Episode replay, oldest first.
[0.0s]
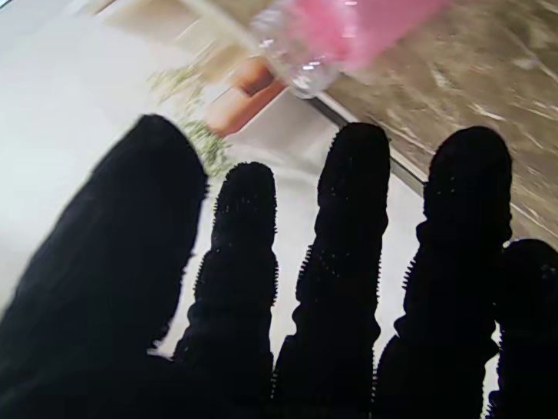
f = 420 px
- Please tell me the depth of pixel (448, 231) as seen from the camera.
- 9.4 centimeters
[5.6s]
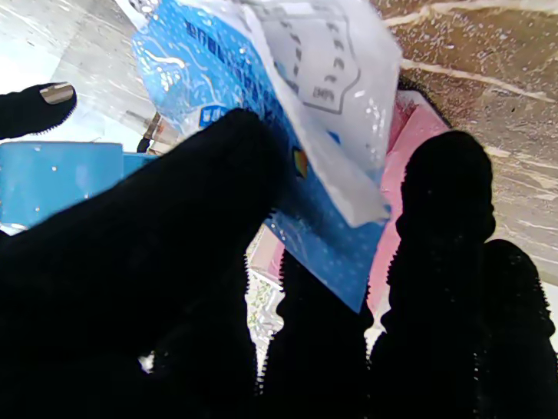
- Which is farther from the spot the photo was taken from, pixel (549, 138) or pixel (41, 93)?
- pixel (41, 93)
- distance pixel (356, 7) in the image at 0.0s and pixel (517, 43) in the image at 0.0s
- 13.2 centimeters
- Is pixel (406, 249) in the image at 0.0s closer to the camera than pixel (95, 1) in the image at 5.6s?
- nope
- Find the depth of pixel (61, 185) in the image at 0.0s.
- 76.4 centimeters
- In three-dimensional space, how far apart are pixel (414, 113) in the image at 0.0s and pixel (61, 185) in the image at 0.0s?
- 63.0 centimeters
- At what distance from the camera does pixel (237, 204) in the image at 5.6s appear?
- 8.2 centimeters
